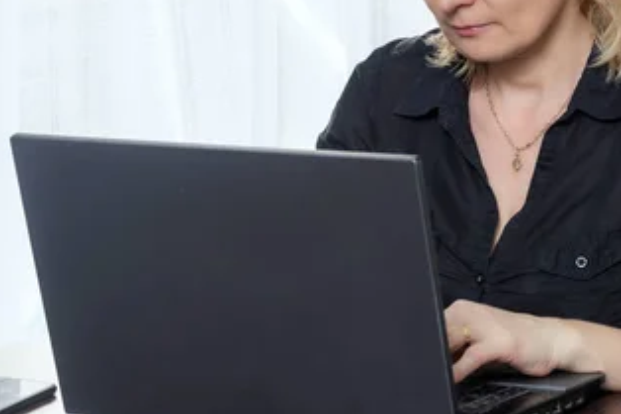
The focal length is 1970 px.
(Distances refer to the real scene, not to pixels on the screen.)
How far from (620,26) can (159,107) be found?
1216 mm

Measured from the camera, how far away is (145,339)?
167cm

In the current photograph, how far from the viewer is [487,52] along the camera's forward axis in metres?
2.08

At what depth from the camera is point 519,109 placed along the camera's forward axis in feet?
7.24

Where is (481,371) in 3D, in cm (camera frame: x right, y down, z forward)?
(15, 15, 178)

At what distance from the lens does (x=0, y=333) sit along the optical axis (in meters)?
3.44

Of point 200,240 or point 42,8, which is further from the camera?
point 42,8

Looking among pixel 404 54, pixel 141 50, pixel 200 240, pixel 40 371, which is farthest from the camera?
pixel 141 50

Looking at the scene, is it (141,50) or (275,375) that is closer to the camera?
(275,375)

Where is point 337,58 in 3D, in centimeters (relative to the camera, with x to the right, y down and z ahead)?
(4, -23, 303)

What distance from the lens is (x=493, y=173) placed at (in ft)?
7.15

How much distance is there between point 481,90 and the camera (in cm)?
224

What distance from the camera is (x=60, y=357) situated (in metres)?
1.74

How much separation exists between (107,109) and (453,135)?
1.16 m

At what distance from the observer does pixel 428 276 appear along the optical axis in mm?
1510

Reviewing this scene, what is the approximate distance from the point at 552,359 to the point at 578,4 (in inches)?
22.2

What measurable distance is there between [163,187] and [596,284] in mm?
671

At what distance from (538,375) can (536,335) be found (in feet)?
0.12

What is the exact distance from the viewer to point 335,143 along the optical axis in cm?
235

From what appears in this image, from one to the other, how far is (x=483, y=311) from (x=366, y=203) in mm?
291

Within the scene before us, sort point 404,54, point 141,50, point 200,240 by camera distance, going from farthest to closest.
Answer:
1. point 141,50
2. point 404,54
3. point 200,240

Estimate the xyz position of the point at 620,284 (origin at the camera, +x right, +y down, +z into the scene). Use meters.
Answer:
(0.33, 0.08, 2.10)

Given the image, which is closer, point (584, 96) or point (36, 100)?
point (584, 96)
